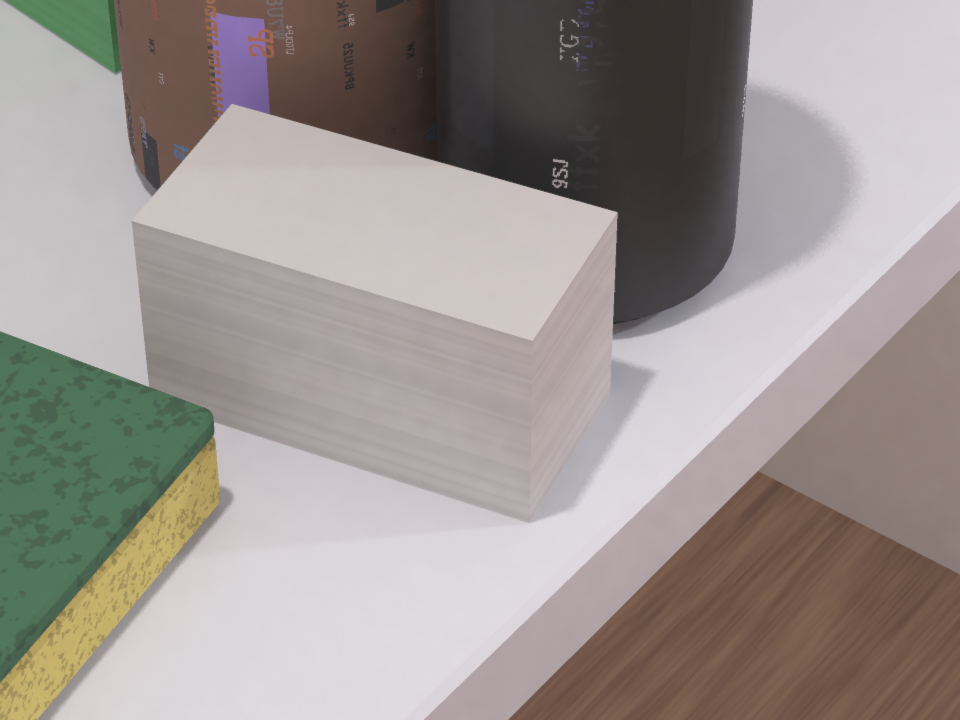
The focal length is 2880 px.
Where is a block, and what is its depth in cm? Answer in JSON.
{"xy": [379, 308], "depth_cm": 58.2}
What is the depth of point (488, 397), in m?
0.58
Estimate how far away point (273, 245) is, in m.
0.59
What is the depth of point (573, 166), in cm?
61.2
